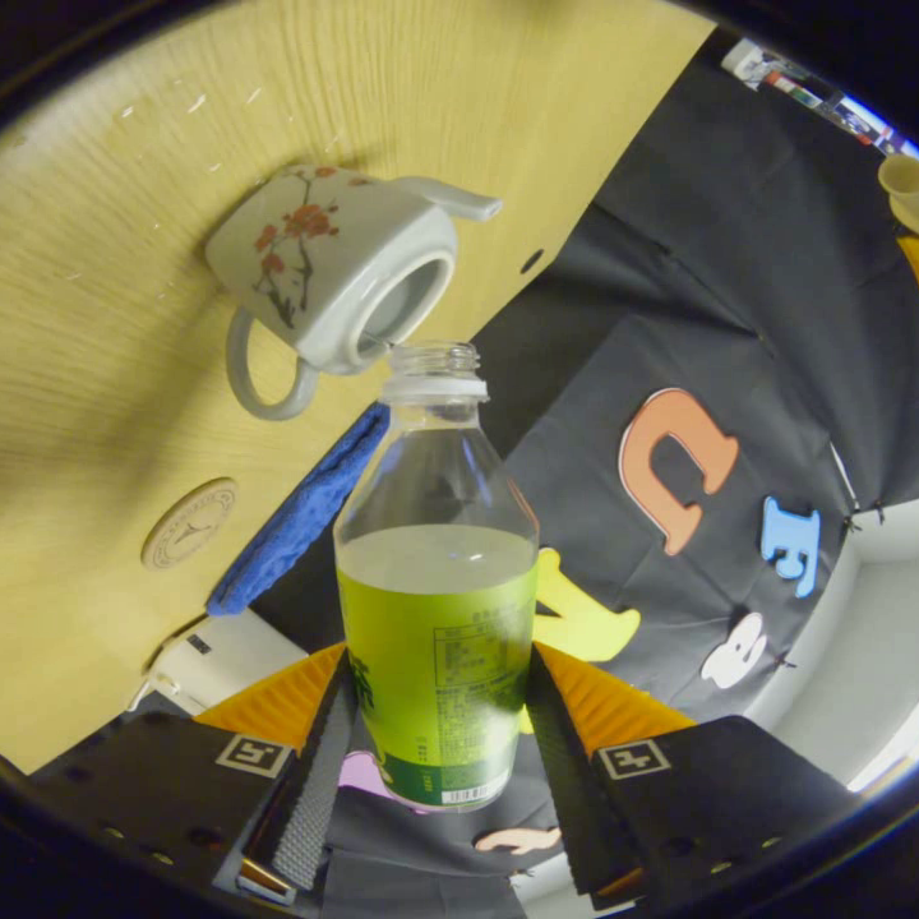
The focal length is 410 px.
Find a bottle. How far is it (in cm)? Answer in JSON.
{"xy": [437, 521], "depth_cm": 9.9}
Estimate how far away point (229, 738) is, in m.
0.06
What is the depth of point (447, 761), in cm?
9.7
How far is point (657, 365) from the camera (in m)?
0.77
